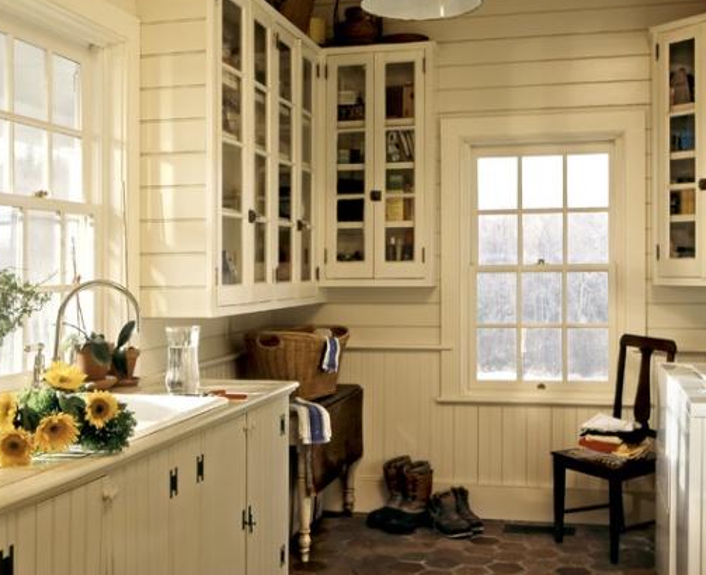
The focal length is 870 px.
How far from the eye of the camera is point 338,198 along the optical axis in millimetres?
4877

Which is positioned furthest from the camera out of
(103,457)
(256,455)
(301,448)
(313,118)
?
(313,118)

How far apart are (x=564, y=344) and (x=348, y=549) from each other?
1655mm

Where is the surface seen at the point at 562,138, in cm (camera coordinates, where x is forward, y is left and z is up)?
(483, -116, 83)

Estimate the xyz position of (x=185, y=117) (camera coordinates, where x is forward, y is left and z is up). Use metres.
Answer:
(3.29, 0.64, 0.65)

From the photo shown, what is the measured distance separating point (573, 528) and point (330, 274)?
1896mm

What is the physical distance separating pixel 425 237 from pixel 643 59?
1.51 m

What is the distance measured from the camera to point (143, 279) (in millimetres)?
3335

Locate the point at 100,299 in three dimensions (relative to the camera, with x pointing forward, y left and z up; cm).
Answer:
(323, 95, -4)

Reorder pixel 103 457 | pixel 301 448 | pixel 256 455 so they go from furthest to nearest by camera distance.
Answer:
pixel 301 448 > pixel 256 455 > pixel 103 457

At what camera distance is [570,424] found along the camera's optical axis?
483 centimetres

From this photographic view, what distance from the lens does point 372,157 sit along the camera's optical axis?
484cm

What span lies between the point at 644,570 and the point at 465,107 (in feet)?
8.45

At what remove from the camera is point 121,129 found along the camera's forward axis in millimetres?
3242

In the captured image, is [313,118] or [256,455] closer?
[256,455]

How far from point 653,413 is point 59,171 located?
3.42 metres

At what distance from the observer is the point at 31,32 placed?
284cm

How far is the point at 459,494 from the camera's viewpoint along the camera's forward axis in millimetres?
4801

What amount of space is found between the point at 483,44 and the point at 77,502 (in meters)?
3.74

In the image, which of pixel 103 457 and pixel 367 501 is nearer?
pixel 103 457

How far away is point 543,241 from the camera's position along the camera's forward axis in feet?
16.1

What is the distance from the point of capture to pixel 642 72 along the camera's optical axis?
4.70 meters

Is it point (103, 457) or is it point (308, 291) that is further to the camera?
point (308, 291)
